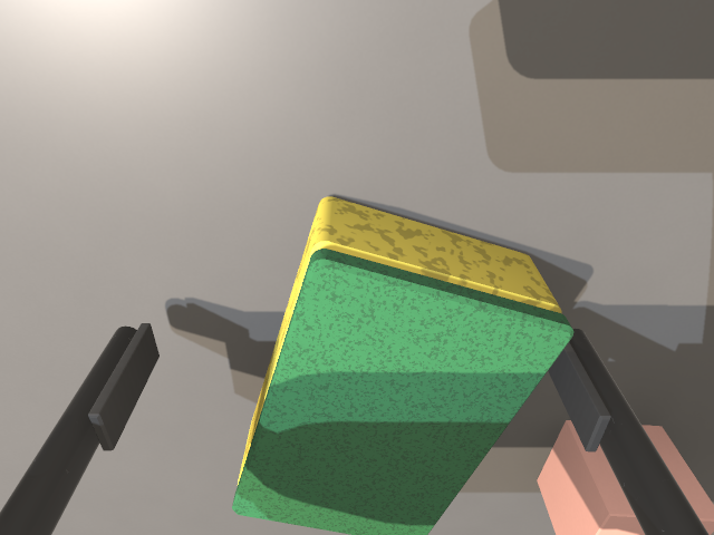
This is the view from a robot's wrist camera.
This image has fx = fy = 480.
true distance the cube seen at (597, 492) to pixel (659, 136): 99 millimetres
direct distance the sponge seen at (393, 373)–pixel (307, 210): 45 millimetres
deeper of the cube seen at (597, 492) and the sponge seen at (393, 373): the cube
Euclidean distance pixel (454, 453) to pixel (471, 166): 70 millimetres
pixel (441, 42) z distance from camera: 99 millimetres
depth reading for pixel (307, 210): 120 millimetres
